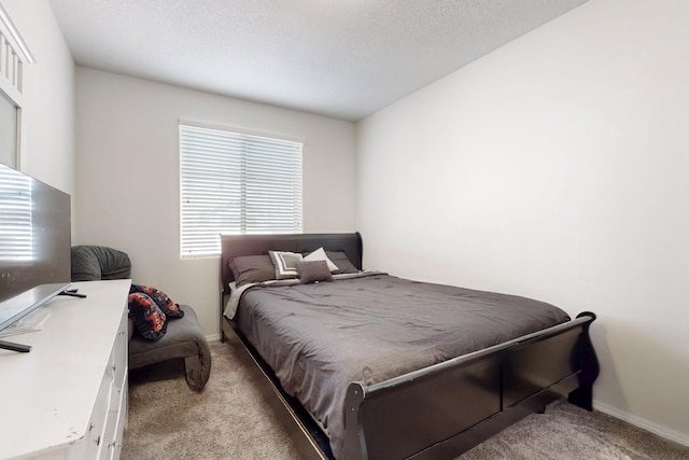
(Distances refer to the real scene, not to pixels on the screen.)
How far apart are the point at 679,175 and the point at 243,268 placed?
3257 millimetres

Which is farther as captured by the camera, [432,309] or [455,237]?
[455,237]

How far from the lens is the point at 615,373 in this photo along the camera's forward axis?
2.00m

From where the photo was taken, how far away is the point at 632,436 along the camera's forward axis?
178 cm

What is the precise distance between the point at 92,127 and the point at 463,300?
11.5ft

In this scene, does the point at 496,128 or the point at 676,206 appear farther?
the point at 496,128

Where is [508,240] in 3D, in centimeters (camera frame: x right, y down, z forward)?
(135, 9, 256)

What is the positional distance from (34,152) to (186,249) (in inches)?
64.5

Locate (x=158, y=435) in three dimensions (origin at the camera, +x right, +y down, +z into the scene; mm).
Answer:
(-1052, 1164, 1771)

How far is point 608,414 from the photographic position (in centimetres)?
200

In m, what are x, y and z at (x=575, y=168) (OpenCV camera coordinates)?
(1.60, -0.42, 2.16)

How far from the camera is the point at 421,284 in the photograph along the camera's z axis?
2922mm

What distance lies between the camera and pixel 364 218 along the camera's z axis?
4.21 meters

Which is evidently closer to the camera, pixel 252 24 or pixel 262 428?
pixel 262 428

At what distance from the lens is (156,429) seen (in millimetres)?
1827

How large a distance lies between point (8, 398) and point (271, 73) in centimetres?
292

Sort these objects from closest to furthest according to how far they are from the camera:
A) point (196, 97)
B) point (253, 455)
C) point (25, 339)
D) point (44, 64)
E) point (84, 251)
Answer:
point (25, 339) → point (253, 455) → point (44, 64) → point (84, 251) → point (196, 97)

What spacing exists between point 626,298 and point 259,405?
244cm

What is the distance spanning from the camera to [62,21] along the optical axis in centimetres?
221

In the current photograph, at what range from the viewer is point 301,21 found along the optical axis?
2.24 m

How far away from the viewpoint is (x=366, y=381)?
1.17 m

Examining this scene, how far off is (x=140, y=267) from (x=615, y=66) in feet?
13.4

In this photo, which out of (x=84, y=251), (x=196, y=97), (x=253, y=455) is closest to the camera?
(x=253, y=455)
